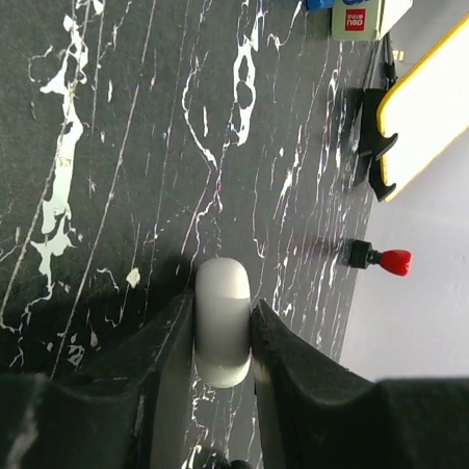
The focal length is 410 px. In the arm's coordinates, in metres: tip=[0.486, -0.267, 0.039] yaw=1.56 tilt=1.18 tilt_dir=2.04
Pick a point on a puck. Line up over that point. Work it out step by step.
Puck: at (222, 348)
Spot straight below the gripper: (173, 291)
Gap right in the picture ≈ -0.015 m, ignoring height (the point only appears right of the landing spot because of the viewpoint)
Gap up in the picture ≈ -0.007 m
Picture right, in the arm's axes = (cos(yaw), sin(yaw)) = (cos(1.56), sin(1.56)) = (0.011, 1.000)
Picture up, in the arm's axes = (-sin(yaw), cos(yaw)) = (-1.000, 0.011)
Move = gap right × picture right + gap up × picture up = -0.015 × (0.011, 1.000) + (-0.007) × (-1.000, 0.011) = (0.007, -0.015) m
Target = tip + move = (0.486, -0.267) + (0.007, -0.015) = (0.493, -0.282) m
Length of the move = √(0.007² + (-0.015)²) = 0.017 m
Lined up already (within 0.02 m)? 0.017 < 0.02, so yes
